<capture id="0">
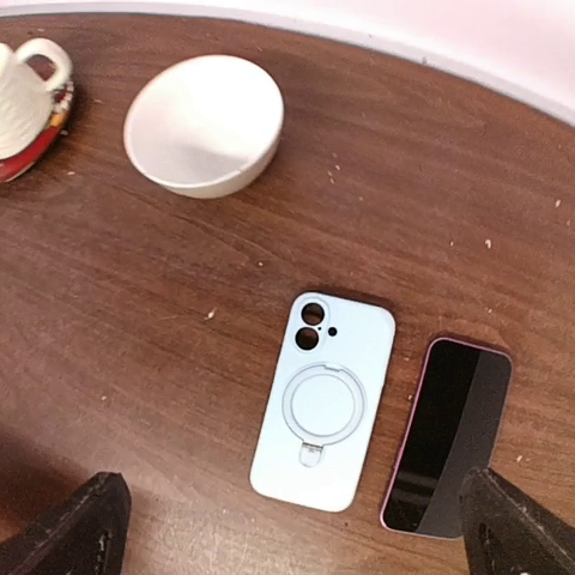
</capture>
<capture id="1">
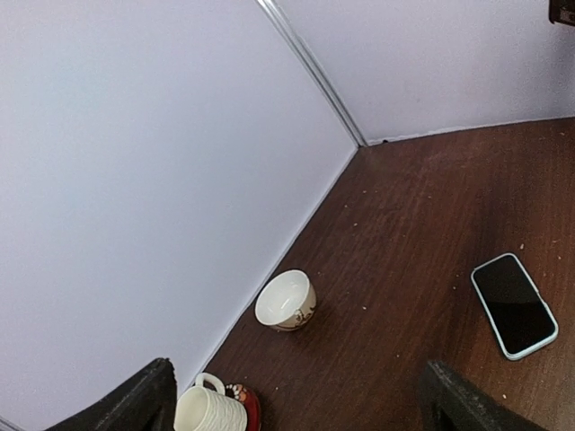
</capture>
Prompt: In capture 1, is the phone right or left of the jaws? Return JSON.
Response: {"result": "right"}

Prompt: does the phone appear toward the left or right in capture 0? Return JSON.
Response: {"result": "right"}

